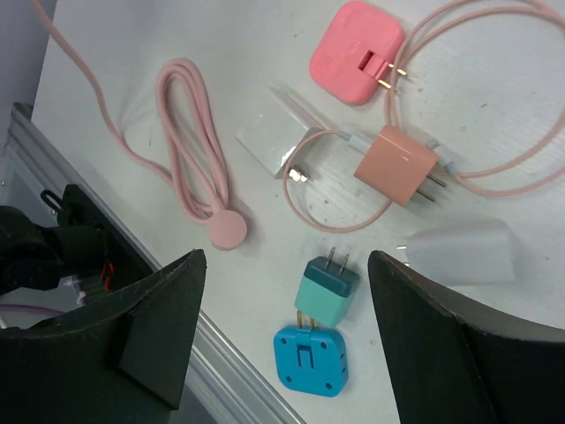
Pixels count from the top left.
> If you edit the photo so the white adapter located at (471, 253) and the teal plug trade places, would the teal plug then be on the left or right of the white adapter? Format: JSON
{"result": "right"}
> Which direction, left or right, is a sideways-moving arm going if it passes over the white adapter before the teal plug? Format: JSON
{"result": "left"}
